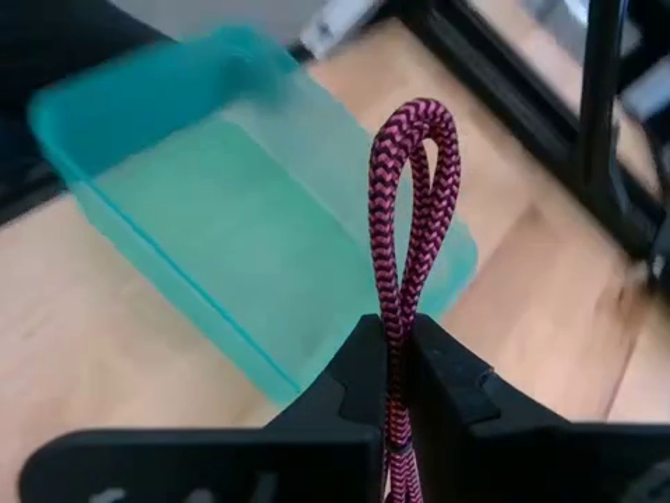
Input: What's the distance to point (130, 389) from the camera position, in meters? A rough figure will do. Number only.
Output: 0.21
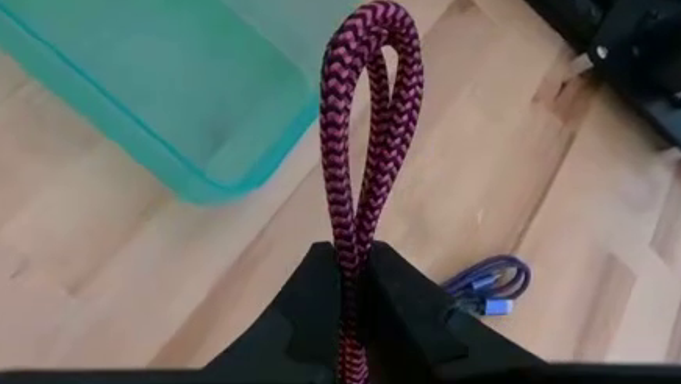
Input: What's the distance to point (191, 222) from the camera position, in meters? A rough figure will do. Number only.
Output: 0.26
